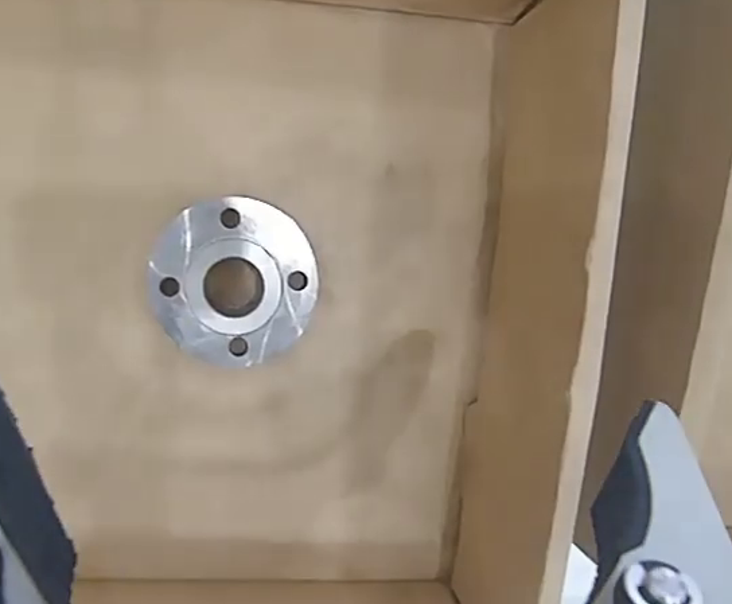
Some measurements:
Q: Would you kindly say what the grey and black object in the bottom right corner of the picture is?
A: A gripper finger
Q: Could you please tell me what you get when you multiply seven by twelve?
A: Eighty-four
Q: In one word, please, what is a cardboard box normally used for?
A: Storage
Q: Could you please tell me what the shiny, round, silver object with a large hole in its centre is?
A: It is a metal flange with four smaller holes around its central opening.
Q: Quick check: how far is the surface at <160, 580> from the round metal flange near <232, 283>?
A: 11.4 centimetres
Q: Estimate how far from the lens the surface at <304, 159> is.
A: 21.8 centimetres
